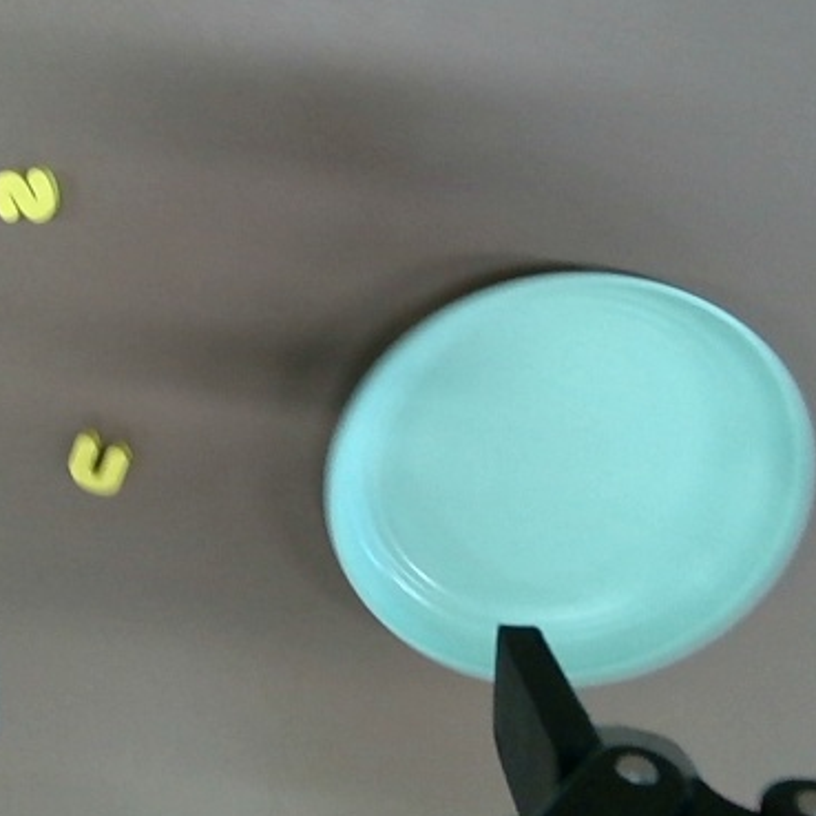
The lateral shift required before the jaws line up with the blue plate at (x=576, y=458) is 127 mm right.
